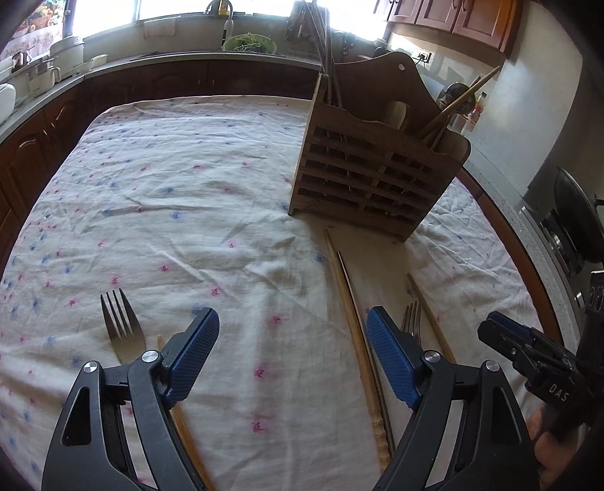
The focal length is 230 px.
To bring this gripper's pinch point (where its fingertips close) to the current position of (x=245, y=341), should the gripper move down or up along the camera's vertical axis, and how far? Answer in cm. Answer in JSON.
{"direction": "down", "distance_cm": 2.8}

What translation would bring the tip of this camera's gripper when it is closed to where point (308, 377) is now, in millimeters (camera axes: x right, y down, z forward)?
(12, 53, 10)

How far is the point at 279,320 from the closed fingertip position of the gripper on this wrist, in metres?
0.037

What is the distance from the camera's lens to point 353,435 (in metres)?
0.117

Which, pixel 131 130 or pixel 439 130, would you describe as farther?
pixel 131 130

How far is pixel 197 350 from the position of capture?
85 millimetres

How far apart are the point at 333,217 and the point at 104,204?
0.825 ft

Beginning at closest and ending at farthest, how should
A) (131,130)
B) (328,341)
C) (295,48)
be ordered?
(328,341) → (131,130) → (295,48)

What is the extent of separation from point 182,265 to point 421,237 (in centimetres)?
26.6

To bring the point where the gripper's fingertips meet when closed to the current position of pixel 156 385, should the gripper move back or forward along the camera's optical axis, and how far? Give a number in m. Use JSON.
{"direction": "back", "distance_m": 0.072}

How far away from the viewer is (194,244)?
18.6 cm

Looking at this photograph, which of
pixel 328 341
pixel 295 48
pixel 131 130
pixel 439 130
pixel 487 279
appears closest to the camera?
pixel 328 341

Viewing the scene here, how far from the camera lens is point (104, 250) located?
15.9 cm

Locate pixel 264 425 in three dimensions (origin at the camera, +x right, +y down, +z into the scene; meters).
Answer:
(-0.016, 0.111, 0.114)

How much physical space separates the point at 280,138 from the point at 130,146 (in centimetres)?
23.2

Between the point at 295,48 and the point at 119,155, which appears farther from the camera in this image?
the point at 295,48

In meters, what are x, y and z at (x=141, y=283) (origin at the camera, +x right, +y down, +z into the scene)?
(-0.115, 0.027, 0.152)

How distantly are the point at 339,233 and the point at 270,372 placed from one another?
147 millimetres

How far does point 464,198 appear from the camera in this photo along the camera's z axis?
37.6 centimetres

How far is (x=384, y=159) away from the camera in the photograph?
6.88 inches

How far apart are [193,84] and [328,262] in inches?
44.58

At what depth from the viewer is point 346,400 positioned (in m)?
0.134

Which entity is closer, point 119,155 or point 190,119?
point 119,155

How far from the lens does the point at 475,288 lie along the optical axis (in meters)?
0.227

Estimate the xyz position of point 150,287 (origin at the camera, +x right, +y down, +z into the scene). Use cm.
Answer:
(-10.7, 3.0, 15.2)

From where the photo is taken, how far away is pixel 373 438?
0.381ft

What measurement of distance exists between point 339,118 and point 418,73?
0.117m
